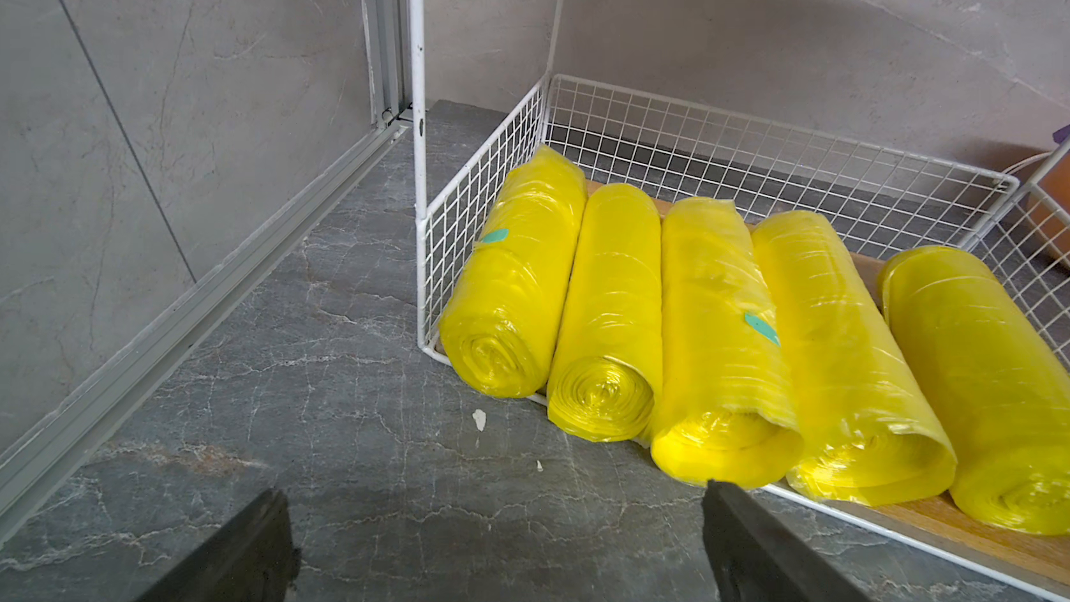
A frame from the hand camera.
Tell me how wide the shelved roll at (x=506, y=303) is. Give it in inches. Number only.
1.9
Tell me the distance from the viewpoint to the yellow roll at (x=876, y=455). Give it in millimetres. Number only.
168
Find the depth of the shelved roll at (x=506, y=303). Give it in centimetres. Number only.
17.6
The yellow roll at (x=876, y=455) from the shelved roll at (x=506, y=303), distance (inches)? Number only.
6.1
